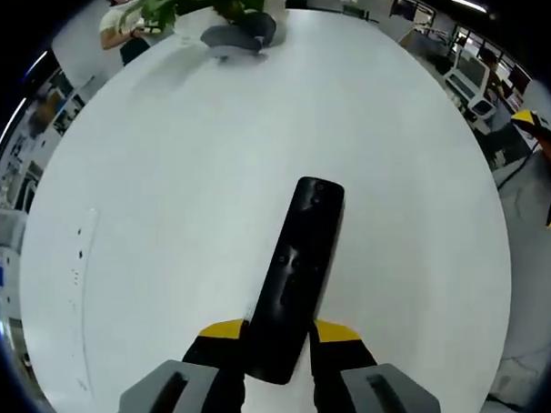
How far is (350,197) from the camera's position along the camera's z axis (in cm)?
15.3

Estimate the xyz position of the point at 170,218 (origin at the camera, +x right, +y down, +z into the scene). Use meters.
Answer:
(-0.093, 0.009, 0.151)

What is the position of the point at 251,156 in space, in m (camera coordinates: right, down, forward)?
(-0.022, -0.047, 0.173)

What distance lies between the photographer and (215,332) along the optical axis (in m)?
0.079

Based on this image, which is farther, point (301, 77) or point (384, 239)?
point (301, 77)

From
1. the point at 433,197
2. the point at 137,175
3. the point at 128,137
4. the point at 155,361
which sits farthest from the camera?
the point at 128,137

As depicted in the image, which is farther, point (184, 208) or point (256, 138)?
point (256, 138)

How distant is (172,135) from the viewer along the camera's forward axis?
0.195m

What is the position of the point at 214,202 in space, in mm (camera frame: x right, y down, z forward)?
(-51, -4, 156)

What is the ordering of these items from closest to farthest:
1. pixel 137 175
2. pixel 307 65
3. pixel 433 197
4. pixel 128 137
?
pixel 433 197
pixel 137 175
pixel 128 137
pixel 307 65

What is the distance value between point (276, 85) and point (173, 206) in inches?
7.94

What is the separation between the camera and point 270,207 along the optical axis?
0.496 ft

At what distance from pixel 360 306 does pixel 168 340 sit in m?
0.155

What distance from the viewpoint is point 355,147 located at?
0.575ft

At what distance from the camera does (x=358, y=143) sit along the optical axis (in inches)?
6.99

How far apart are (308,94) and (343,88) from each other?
0.057 m

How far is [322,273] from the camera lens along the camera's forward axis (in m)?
0.112

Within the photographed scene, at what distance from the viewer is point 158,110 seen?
22.5 centimetres

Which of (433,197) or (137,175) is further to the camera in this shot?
(137,175)

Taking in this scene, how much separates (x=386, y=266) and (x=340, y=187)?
7.3cm

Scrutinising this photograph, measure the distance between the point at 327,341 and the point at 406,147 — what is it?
0.212 metres

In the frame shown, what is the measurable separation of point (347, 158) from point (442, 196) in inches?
4.68

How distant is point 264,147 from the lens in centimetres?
17.7
